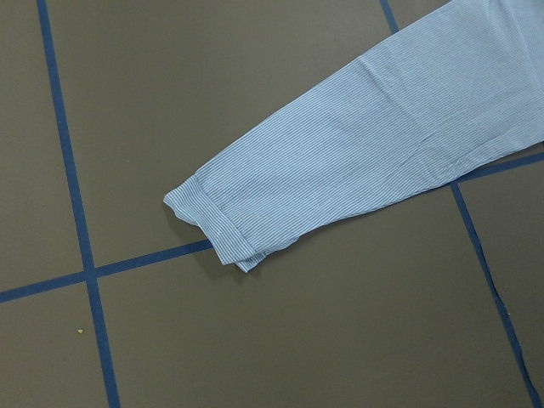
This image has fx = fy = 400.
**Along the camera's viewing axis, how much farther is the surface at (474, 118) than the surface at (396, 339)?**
0.068 m

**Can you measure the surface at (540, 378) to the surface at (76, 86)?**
0.578 m

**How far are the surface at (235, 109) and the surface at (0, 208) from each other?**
0.258 m

